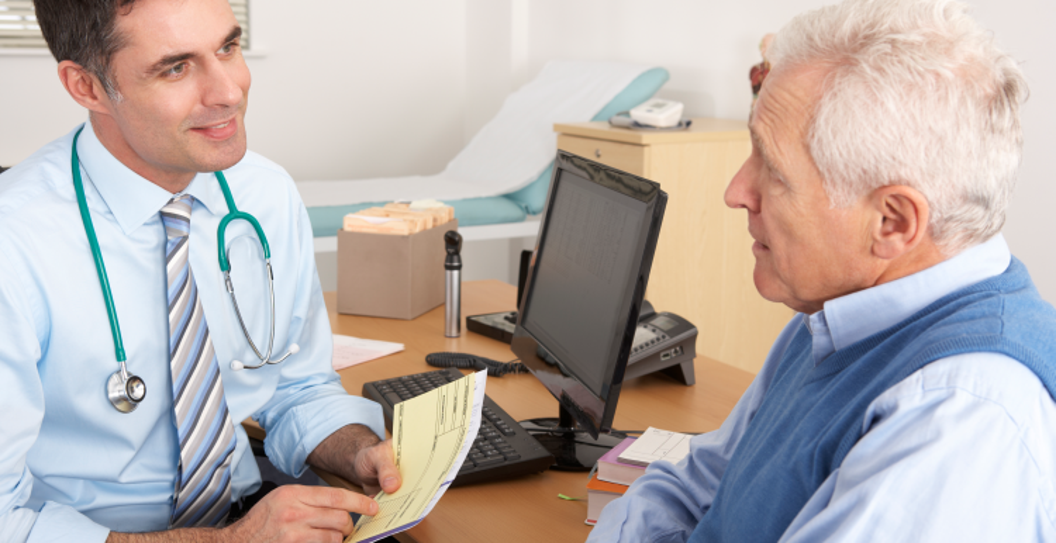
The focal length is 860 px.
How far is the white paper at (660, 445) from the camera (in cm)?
123.0
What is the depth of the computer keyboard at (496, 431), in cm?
127.7
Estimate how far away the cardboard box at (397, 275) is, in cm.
209.6
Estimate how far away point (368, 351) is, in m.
1.861
